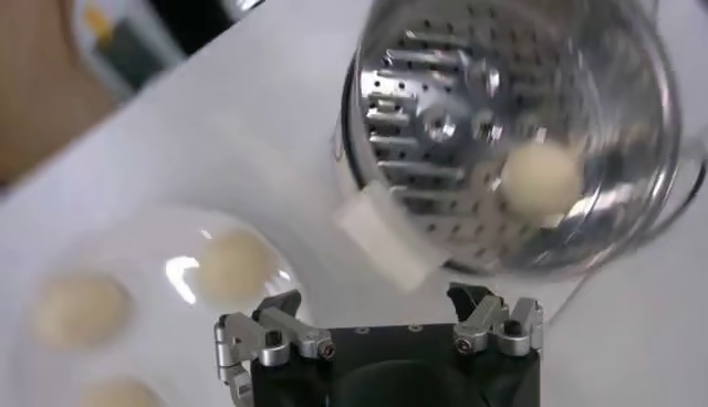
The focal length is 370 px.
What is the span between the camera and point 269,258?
0.44 metres

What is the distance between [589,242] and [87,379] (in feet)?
1.78

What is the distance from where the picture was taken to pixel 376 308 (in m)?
0.48

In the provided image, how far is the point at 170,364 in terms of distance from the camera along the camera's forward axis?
426 mm

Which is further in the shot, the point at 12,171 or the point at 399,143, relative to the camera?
the point at 12,171

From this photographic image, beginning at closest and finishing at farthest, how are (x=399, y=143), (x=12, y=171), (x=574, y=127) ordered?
(x=399, y=143), (x=574, y=127), (x=12, y=171)

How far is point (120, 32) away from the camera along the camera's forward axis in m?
0.90

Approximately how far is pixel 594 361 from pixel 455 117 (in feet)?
1.32

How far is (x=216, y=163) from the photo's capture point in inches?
18.09

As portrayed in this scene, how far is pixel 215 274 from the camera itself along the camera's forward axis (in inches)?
17.27

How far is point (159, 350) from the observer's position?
1.397 ft

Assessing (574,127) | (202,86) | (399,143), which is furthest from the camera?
(202,86)

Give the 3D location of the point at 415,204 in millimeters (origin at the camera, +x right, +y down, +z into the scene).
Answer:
(56, -6, 347)

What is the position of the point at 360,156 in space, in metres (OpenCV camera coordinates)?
(0.003, -0.045, 0.305)

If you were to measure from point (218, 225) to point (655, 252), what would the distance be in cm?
60.4

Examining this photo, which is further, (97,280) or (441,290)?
(441,290)

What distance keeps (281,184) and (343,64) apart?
7.44 inches

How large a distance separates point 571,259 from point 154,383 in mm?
463

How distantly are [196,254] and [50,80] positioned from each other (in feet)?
3.44

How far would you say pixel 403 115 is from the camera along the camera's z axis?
352mm

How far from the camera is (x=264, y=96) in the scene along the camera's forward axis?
479 mm

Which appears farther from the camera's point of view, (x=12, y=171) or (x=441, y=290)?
(x=12, y=171)

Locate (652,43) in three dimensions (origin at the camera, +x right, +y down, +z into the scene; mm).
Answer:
(272, -153, 332)
